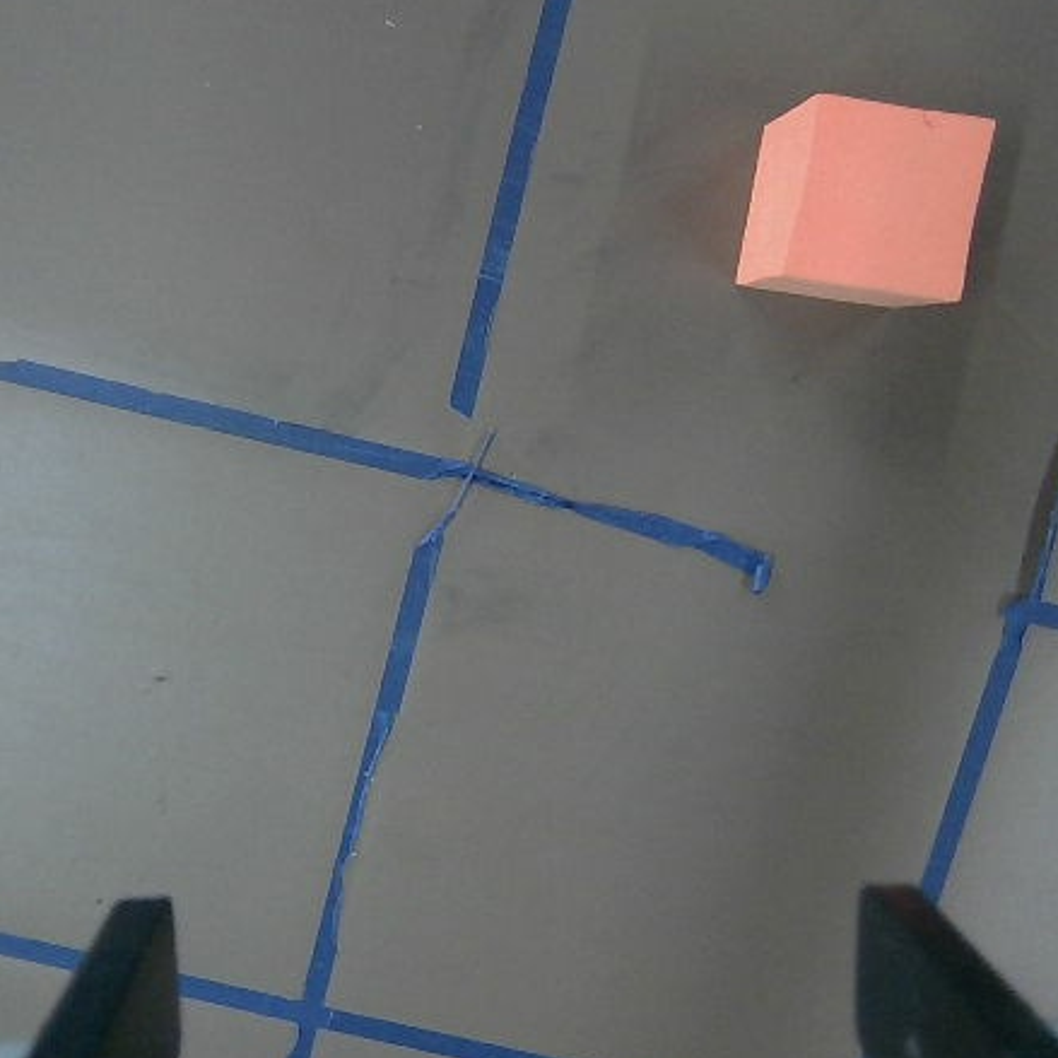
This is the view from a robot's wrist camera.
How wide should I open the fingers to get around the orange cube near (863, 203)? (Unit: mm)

That'd be about 77 millimeters.

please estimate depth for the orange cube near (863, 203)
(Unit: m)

The orange cube near (863, 203) sits about 0.37 meters away.

